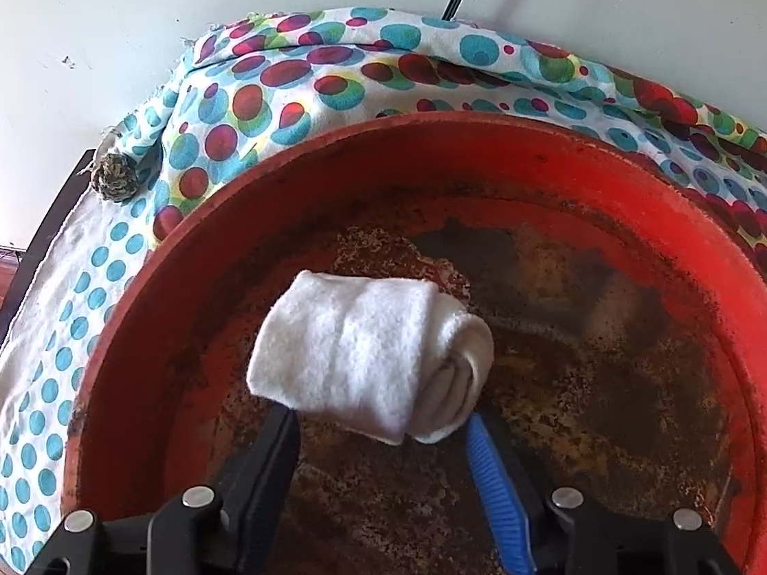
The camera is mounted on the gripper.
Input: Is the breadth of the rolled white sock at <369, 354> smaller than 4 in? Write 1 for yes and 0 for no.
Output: 1
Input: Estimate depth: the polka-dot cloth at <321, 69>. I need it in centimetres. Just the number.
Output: 21.7
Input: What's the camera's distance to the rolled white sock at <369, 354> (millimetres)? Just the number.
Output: 117
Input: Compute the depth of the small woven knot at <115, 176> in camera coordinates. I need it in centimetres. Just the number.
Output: 36.7
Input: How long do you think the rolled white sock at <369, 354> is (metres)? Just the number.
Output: 0.069
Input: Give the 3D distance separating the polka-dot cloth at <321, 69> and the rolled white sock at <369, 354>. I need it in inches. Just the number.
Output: 7.2
